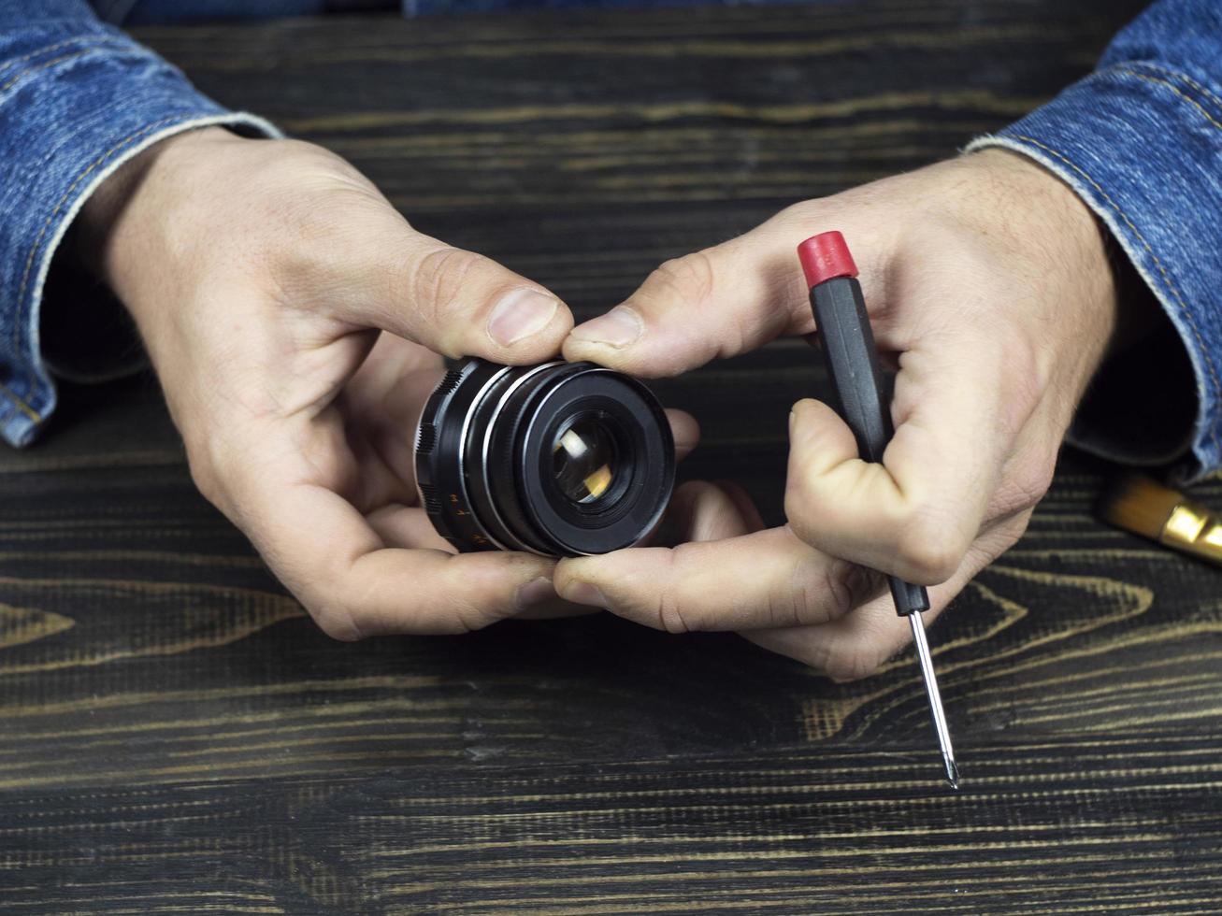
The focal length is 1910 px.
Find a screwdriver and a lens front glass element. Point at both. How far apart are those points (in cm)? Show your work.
Screwdriver: at (867, 413), depth ≈ 43.0 cm
Lens front glass element: at (584, 459), depth ≈ 45.9 cm
Difference in the image plane ≈ 6.5 cm
Depth difference = 45.9 - 43.0 = 2.9 cm
Straight-line distance = √(difference in the image plane² + depth difference²) = √(6.5² + 2.9²) = 7.1 cm
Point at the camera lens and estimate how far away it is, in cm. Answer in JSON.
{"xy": [542, 459], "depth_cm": 43.8}
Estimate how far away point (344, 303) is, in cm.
47.7
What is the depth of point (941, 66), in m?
0.63
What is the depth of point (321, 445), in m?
0.50
